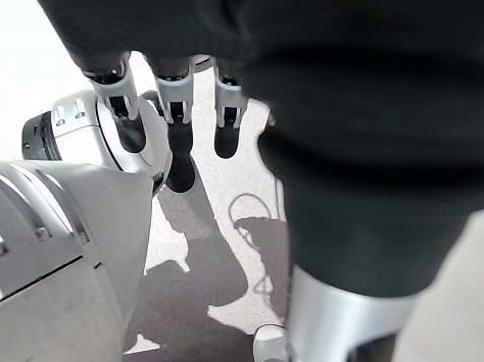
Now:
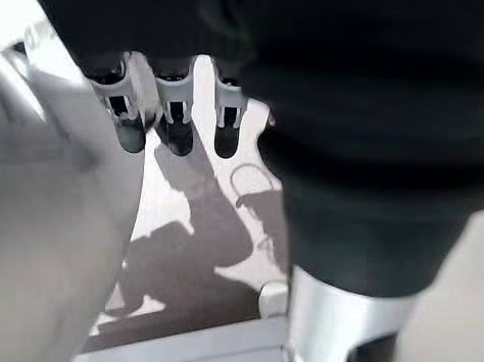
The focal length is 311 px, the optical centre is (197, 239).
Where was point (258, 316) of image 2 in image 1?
out of view
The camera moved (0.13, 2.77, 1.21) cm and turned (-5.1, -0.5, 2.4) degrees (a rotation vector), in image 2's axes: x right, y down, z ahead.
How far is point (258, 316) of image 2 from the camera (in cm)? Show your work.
Match in image 1: out of view, so can't triangulate
Depth: about 77.1 cm
